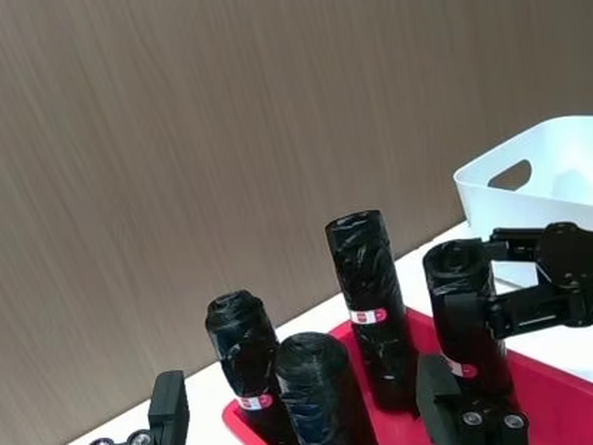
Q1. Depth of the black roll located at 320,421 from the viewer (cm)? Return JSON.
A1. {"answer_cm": 30.5}

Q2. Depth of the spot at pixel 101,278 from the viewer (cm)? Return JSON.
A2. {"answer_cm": 54.4}

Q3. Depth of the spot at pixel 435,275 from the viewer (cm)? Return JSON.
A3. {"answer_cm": 34.9}

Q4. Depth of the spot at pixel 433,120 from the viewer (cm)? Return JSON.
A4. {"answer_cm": 69.5}

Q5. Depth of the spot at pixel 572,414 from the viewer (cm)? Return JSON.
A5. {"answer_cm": 37.4}

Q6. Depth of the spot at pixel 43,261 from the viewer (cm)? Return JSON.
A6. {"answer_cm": 51.5}

